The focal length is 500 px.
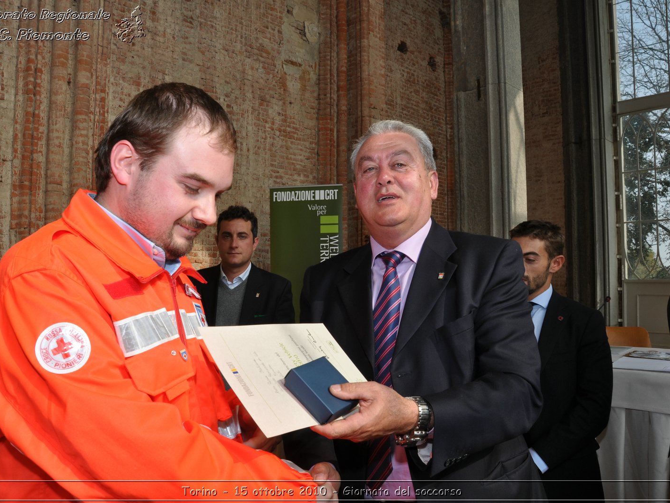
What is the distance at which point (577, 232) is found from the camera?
1196cm

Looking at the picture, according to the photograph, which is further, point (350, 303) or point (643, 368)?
point (643, 368)

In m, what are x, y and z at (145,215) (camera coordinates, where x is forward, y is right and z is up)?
(1.39, -0.53, 0.10)

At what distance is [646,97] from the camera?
11.8m

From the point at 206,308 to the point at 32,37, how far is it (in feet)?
12.6

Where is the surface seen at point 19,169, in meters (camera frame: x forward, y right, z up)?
(5.73, -3.65, 0.95)

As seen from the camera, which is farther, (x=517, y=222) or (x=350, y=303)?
(x=517, y=222)

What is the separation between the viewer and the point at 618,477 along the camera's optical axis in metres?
3.39

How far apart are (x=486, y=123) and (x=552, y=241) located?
258 centimetres

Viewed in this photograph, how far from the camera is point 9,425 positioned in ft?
3.54

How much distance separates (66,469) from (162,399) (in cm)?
25

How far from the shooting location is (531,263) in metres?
3.36

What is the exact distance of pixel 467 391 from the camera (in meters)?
1.60

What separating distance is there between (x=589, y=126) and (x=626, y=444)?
10344 millimetres

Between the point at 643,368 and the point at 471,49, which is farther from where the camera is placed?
the point at 471,49

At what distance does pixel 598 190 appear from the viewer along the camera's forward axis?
1179cm

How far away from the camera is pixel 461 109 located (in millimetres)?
5886

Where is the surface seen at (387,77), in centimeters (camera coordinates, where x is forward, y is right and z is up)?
(1059, 109, 364)

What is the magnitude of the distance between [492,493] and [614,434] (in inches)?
92.8

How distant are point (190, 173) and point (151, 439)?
687 millimetres

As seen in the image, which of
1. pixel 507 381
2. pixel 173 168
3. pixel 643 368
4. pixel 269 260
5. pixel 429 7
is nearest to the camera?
pixel 173 168

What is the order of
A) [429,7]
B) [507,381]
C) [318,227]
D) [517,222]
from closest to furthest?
[507,381] → [517,222] → [318,227] → [429,7]

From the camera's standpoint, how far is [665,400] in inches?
129
